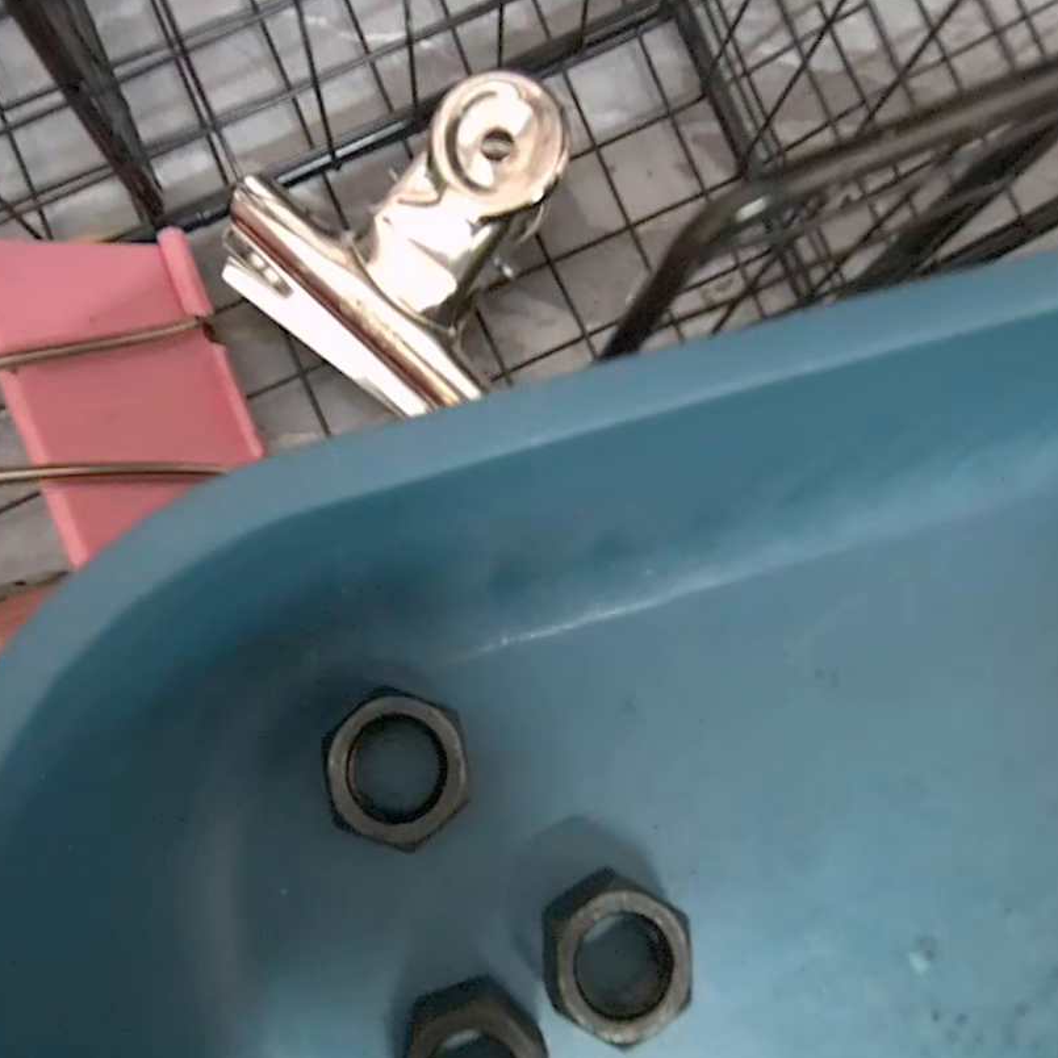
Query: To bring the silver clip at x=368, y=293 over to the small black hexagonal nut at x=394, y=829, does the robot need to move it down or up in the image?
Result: Down
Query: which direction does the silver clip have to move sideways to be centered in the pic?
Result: Right
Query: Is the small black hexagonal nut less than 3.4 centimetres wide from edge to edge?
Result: Yes
